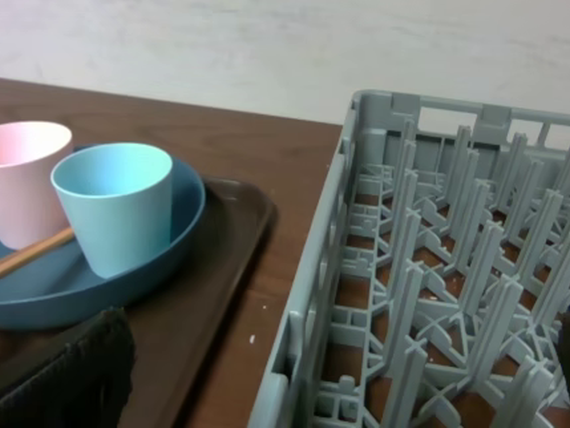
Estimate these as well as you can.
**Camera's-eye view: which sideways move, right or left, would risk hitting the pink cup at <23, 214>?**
left

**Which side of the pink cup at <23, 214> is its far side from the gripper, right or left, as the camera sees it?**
left

